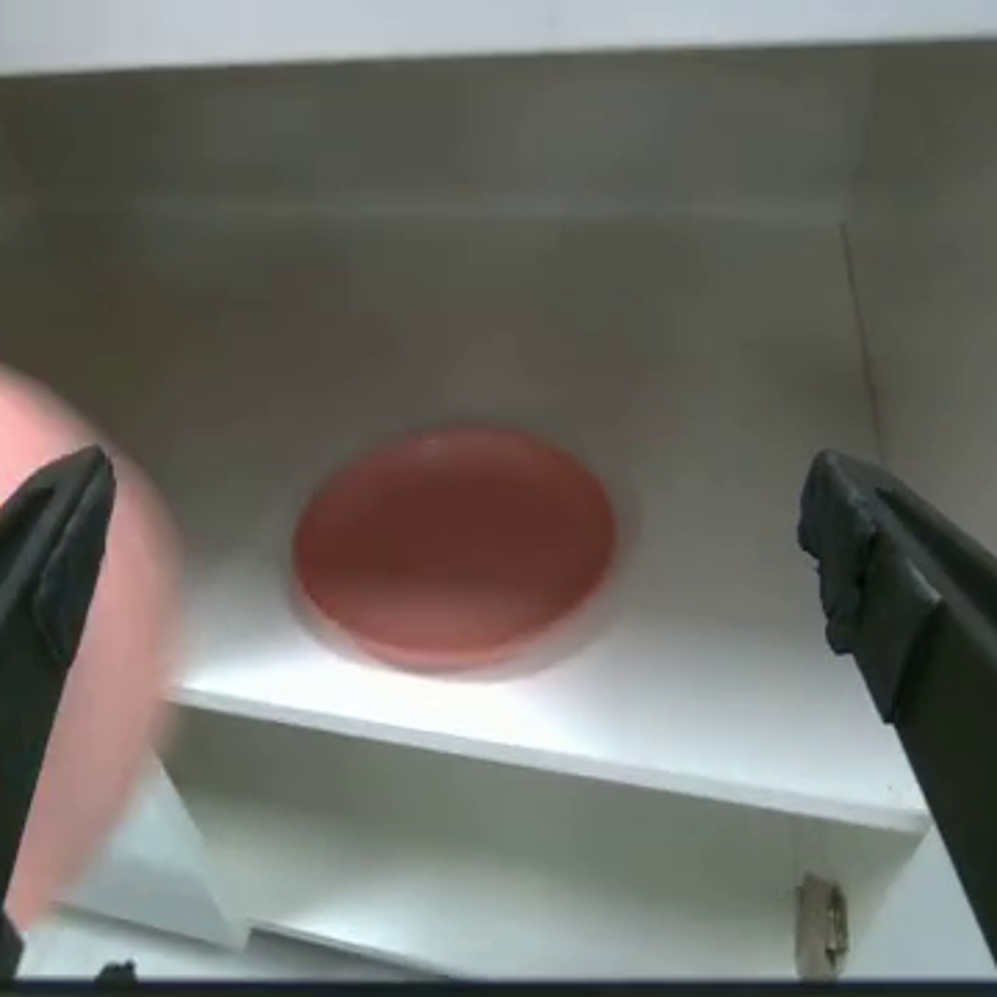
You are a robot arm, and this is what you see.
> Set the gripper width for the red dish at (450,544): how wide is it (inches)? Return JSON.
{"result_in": 6.2}
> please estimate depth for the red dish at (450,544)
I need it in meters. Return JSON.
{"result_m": 0.446}
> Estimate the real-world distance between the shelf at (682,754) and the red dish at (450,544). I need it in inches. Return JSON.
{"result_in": 5.7}
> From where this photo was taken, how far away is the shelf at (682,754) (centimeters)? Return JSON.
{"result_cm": 36.6}
